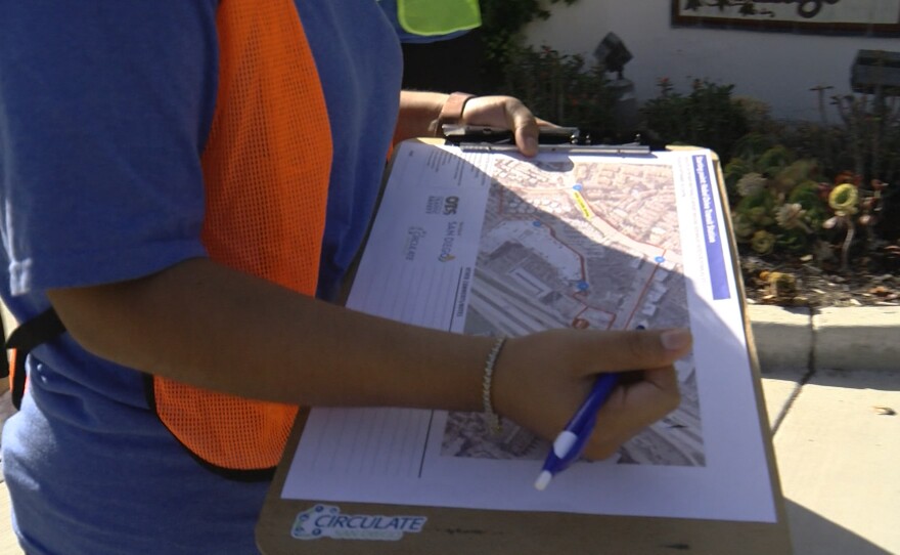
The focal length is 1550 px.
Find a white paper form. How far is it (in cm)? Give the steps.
Location: (532, 286)
Edges: (311, 413), (740, 327)
Span in the image = sqrt((740 - 311)^2 + (413 - 327)^2) = 438 px
Actual span ≈ 28.6 cm
Distance = focal length * actual span / span in the image = 1550 * 28.6 / 438 = 101.2 cm
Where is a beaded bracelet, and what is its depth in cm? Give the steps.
Location: (488, 386)
Edges: (491, 430), (497, 339)
Span in the image = sqrt((497 - 491)^2 + (430 - 339)^2) = 91 px
Actual span ≈ 5.1 cm
Distance = focal length * actual span / span in the image = 1550 * 5.1 / 91 = 86.9 cm
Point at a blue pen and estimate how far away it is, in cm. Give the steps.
Location: (578, 430)
Edges: (539, 489), (641, 326)
Span in the image = sqrt((641 - 539)^2 + (489 - 326)^2) = 192 px
Actual span ≈ 10.5 cm
Distance = focal length * actual span / span in the image = 1550 * 10.5 / 192 = 84.8 cm
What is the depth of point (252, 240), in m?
0.932
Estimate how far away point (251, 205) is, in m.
0.926
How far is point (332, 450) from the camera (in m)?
0.916
